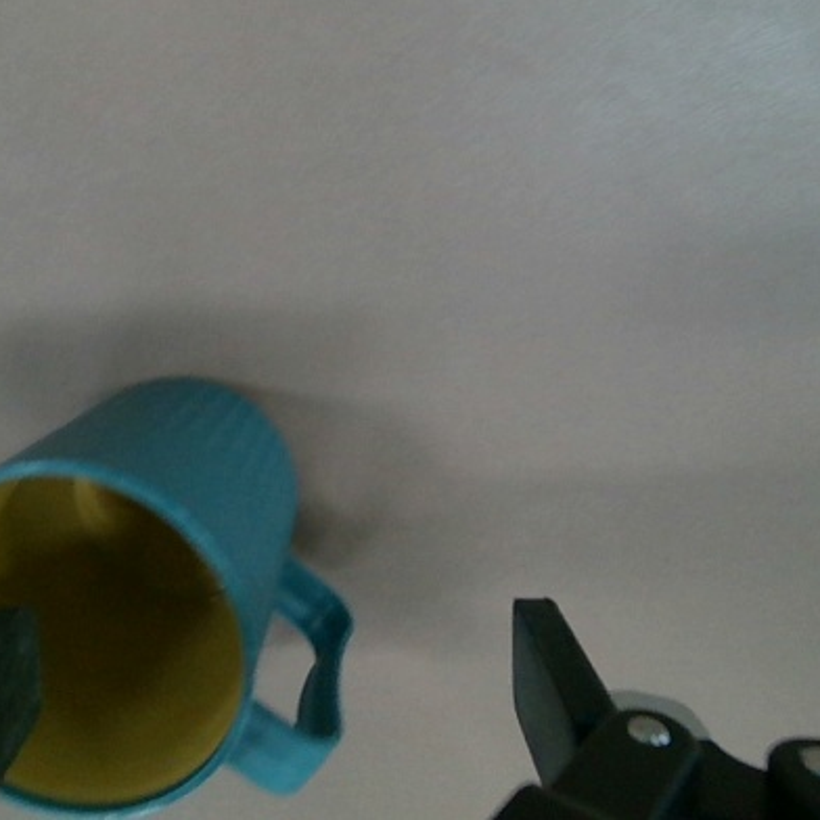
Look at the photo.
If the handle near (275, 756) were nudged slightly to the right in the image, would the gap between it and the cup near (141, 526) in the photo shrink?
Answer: no
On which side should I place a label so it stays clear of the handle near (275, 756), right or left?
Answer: right
